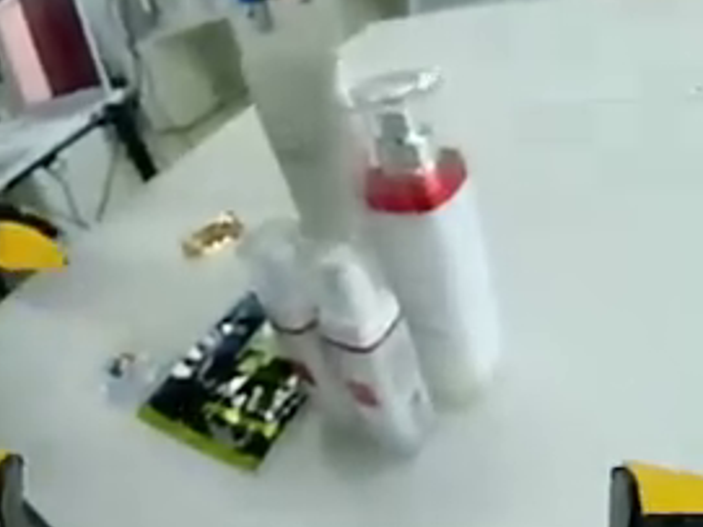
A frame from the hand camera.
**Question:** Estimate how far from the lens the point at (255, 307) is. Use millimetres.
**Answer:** 407mm

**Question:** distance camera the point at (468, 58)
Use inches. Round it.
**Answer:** 31in

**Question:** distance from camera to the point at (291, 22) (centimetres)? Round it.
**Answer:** 277cm

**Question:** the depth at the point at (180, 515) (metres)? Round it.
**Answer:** 0.27m

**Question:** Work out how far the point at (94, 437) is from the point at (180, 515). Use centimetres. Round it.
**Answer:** 11cm

